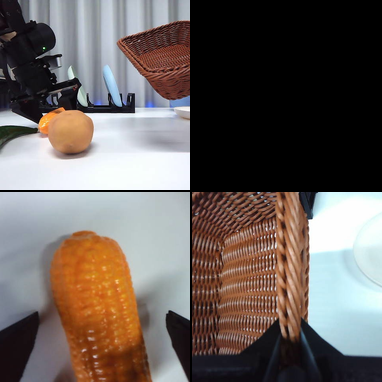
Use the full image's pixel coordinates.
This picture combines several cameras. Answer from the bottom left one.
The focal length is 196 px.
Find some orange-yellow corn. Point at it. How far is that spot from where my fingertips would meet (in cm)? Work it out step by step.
Where the fingertips would meet: pixel (102, 318), depth ≈ 13.3 cm
Orange-yellow corn: pixel (99, 317), depth ≈ 10.4 cm
Forward = object depth − fingertip depth = 10.4 − 13.3 = -2.9 cm
Right of the fingertips ≈ -0.2 cm
Down from the fingertips ≈ -0.6 cm
Straight-line distance = √(forward² + right² + down²) = √((-2.9)² + (-0.2)² + (-0.6)²) = 3.0 cm
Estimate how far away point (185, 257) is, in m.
0.175
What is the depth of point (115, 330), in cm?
10.6
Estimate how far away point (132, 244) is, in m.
0.167
